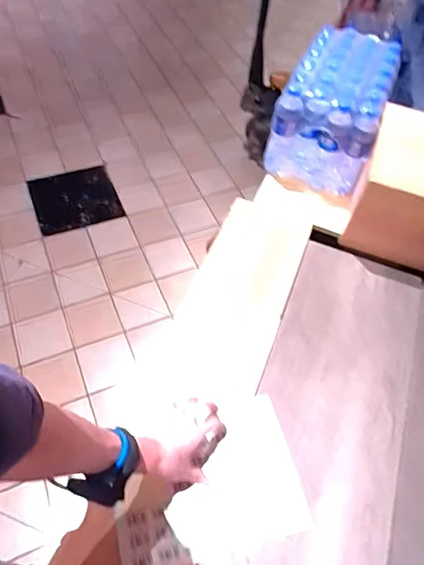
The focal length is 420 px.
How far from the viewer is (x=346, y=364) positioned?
0.835 meters

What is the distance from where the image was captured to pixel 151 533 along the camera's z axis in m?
0.641

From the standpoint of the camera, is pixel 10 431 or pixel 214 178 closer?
pixel 10 431

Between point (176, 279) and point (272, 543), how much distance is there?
3.993 feet

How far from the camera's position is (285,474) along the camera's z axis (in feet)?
2.328

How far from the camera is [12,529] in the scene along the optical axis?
120.5 cm

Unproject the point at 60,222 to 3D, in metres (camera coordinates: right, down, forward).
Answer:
(-0.675, -0.268, 1.885)

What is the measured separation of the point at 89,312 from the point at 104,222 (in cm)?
45.7

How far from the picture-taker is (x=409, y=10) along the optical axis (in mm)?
1793

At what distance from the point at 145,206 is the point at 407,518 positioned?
1641mm

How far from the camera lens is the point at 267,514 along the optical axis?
0.674 meters

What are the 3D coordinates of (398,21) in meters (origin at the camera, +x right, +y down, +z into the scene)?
(0.800, -1.122, 1.814)

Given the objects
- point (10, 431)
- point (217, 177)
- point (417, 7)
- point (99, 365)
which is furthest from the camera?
point (217, 177)

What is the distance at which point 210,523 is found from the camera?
2.170ft

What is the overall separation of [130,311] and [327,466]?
3.615 ft

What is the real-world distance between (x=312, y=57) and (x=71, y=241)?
4.076ft

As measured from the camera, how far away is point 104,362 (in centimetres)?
154.8

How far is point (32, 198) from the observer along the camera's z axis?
1.917m

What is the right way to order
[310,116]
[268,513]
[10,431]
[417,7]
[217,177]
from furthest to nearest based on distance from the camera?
[217,177] → [417,7] → [310,116] → [268,513] → [10,431]

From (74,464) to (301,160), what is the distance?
0.882 meters

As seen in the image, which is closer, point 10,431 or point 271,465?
point 10,431

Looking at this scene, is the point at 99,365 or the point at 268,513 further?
the point at 99,365

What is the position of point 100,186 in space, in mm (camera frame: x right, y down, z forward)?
(-540, -462, 2040)
